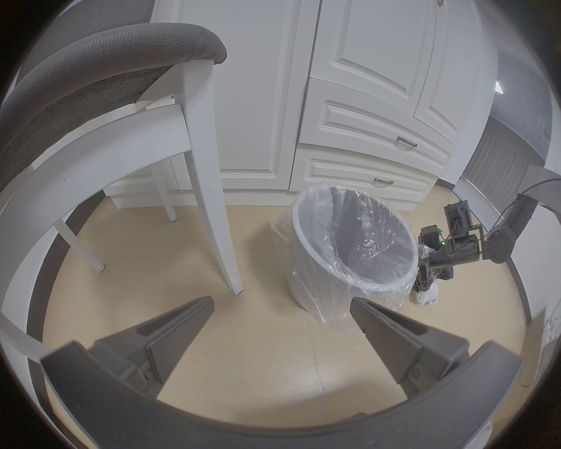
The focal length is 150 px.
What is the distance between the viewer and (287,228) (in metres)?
0.235

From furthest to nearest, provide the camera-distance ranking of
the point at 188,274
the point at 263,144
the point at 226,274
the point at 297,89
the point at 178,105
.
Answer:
the point at 263,144, the point at 188,274, the point at 297,89, the point at 226,274, the point at 178,105

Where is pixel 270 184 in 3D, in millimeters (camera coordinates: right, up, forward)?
(-34, 141, 523)

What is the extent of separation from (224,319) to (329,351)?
0.852 ft

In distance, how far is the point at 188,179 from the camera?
463 millimetres

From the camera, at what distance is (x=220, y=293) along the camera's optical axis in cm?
35.2

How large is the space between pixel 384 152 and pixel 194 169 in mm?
586

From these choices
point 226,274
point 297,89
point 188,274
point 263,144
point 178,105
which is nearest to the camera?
point 178,105

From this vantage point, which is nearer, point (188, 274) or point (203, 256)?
point (188, 274)

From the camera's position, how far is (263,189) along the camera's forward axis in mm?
541

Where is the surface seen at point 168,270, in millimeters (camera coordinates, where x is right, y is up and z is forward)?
(-322, -132, 366)

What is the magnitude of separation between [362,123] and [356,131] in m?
0.033

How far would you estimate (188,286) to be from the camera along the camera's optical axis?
1.141 ft

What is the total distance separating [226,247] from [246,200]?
377 millimetres

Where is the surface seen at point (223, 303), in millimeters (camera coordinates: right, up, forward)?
(-141, -194, 336)

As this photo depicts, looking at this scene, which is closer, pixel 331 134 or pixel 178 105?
pixel 178 105

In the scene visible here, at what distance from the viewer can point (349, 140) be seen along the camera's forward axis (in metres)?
0.408

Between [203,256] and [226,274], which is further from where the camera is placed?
[203,256]

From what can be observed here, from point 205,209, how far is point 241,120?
0.334 metres

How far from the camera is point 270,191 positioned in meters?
0.553

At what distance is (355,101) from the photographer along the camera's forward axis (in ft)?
1.052

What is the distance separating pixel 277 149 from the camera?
430 millimetres

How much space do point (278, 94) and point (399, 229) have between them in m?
0.422
